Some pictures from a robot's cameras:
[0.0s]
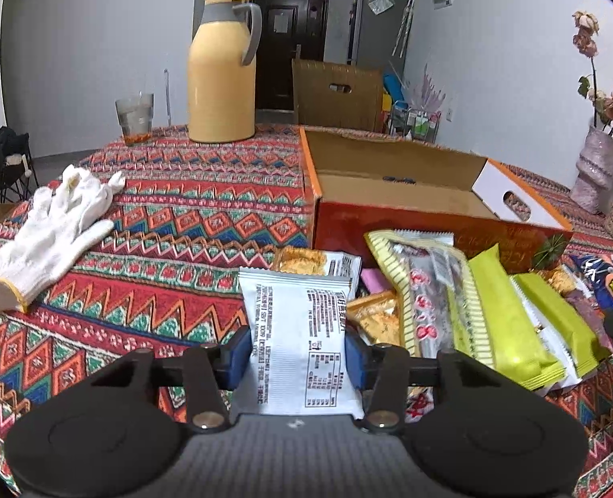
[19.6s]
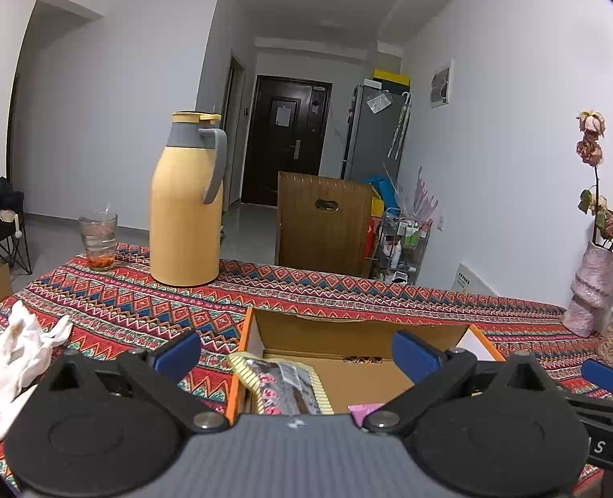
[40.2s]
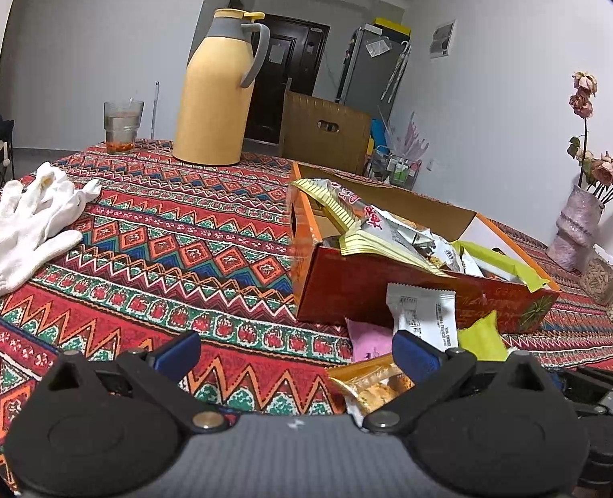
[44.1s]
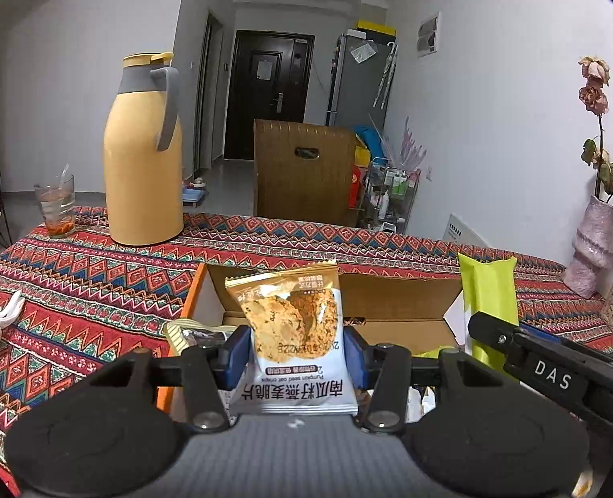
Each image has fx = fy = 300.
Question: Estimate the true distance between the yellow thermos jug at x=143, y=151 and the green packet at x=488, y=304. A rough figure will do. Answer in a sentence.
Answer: It's about 455 mm.

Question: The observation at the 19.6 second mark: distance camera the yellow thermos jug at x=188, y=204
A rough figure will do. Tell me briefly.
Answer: Somewhere near 469 mm.

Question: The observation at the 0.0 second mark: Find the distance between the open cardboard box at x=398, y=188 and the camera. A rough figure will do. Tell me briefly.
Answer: Approximately 434 mm.

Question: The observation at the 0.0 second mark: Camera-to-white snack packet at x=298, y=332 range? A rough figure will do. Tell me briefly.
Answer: Roughly 134 mm.

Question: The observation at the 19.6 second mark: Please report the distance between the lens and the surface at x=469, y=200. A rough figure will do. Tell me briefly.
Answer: 1527 mm.

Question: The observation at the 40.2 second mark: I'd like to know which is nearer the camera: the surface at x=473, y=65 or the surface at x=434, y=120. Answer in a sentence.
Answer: The nearer one is the surface at x=473, y=65.

